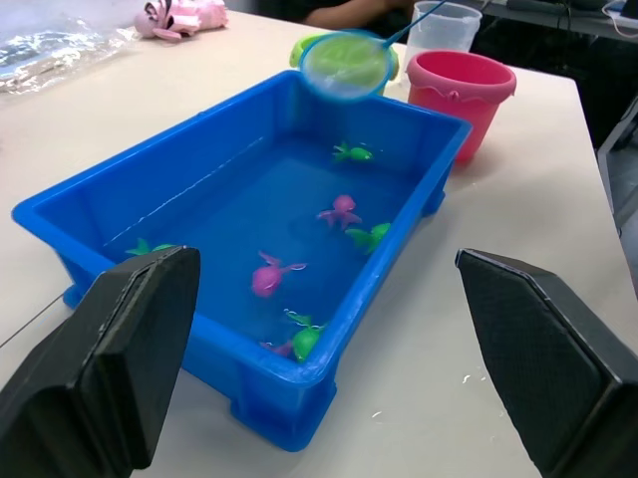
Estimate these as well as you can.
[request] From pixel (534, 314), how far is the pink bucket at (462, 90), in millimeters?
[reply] About 378 millimeters, straight-line.
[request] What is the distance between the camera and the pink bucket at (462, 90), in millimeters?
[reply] Looks like 391 millimeters.
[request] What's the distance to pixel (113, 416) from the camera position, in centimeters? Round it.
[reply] 6 centimeters, roughly.
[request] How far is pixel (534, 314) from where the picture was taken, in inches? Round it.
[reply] 3 inches.
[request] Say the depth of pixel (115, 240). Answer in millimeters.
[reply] Maybe 283 millimeters.
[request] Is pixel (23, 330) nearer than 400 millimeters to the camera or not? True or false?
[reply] True.
